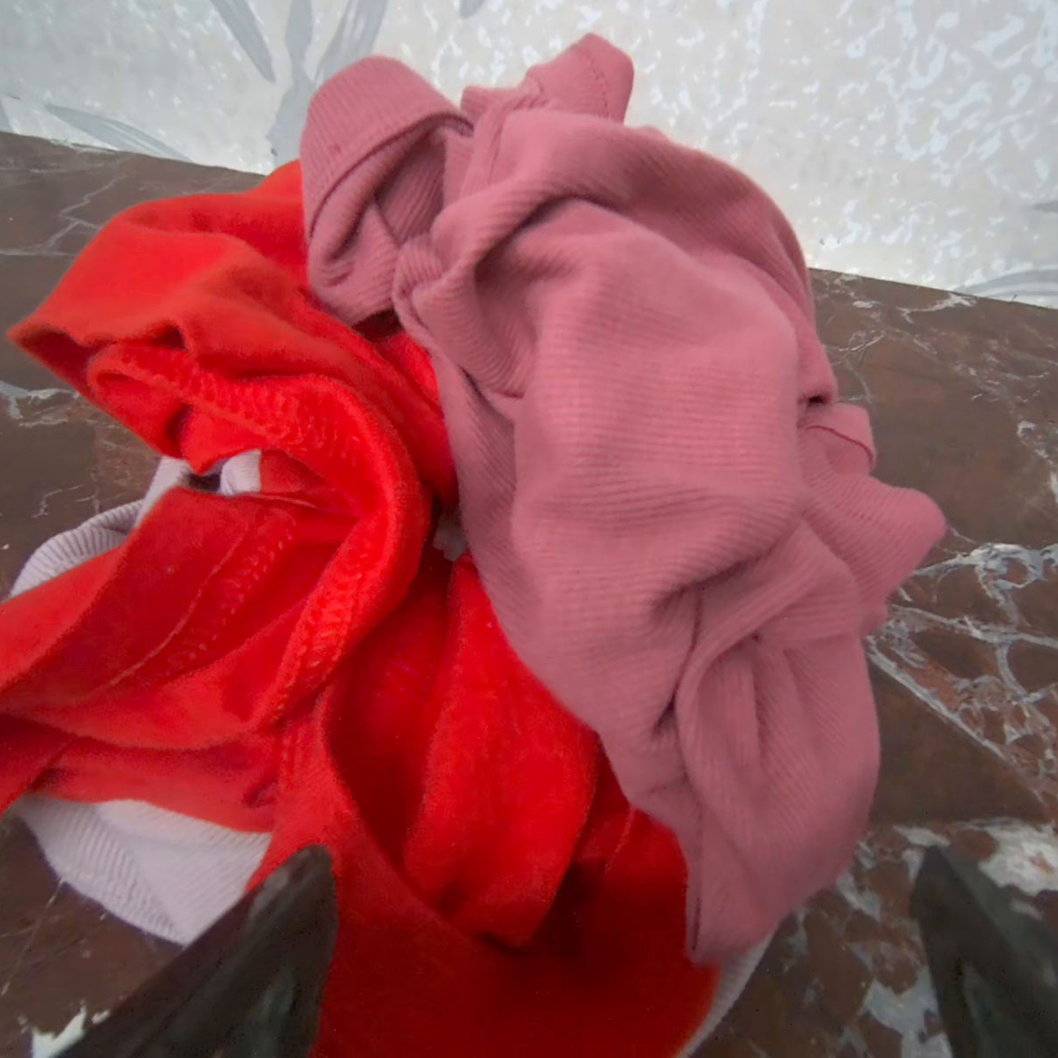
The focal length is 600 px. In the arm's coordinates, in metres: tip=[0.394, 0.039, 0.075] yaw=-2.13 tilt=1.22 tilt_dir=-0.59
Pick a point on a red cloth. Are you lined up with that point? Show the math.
Red cloth: pixel (265, 670)
Going straight down, the gripper lands at: (583, 961)
Offset right in the picture ~ -0.062 m
Offset up in the picture ~ 0.030 m
Picture right, in the arm's axes = (cos(yaw), sin(yaw)) = (cos(-2.13), sin(-2.13)) = (-0.531, -0.848)
Picture up, in the arm's axes = (-sin(yaw), cos(yaw)) = (0.848, -0.531)
Move = offset right * picture right + offset up * picture up = -0.062 * (-0.531, -0.848) + 0.030 * (0.848, -0.531) = (0.058, 0.037) m
Goal = tip + move = (0.394, 0.039) + (0.058, 0.037) = (0.452, 0.076) m
Distance to move = sqrt(0.058**2 + 0.037**2) = 0.069 m
Lined up (within 0.02 m)? 0.069 >= 0.02, so no
